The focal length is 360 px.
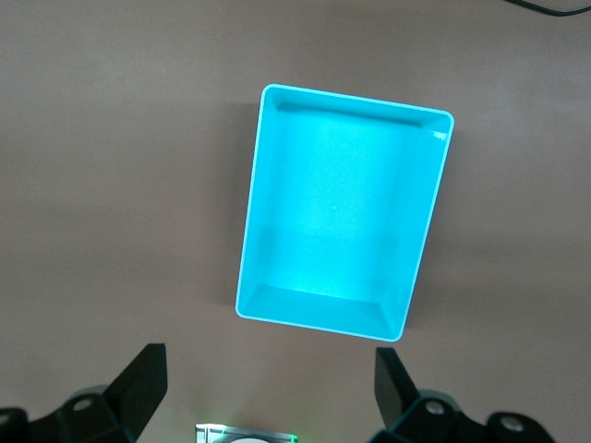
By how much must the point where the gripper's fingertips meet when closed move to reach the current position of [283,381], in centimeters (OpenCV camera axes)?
(-1.6, 23.1, 48.8)

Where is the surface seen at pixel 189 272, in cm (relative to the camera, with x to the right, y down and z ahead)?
(-18.5, 8.5, 61.1)

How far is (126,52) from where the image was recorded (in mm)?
532

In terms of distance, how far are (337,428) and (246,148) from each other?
1.776ft

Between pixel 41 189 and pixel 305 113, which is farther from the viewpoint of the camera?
pixel 41 189

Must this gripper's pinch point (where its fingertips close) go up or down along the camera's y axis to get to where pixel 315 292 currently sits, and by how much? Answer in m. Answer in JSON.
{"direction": "down", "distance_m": 0.058}

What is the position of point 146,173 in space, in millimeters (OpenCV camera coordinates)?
(-244, -79, 574)

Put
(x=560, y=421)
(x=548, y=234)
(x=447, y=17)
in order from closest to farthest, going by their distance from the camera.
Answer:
(x=447, y=17)
(x=548, y=234)
(x=560, y=421)

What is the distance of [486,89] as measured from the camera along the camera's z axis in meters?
0.52

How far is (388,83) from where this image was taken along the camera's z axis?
0.53m

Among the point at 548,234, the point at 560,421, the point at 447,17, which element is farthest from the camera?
the point at 560,421

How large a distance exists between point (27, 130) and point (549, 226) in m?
0.85

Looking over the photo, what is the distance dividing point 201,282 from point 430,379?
44.2 centimetres

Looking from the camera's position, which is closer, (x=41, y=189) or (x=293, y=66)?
(x=293, y=66)

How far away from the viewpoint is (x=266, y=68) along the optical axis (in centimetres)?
52.8

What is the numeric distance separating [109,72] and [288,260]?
0.40 m

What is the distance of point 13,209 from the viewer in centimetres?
59.8

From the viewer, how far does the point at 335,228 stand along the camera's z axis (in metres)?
0.58

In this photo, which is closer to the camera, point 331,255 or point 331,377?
point 331,255

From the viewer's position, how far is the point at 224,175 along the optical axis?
0.57 meters

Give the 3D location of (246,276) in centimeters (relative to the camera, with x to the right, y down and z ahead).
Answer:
(-7.5, 7.8, 52.0)

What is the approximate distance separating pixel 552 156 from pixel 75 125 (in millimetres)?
742

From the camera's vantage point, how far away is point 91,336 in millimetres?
649

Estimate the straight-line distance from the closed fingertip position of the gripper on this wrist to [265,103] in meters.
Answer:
0.35

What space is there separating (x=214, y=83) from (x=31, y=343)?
584 mm

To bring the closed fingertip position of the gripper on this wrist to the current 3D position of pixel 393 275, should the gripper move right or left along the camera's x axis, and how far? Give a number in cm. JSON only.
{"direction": "right", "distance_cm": 16.2}

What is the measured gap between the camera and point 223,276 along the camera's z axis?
0.61 metres
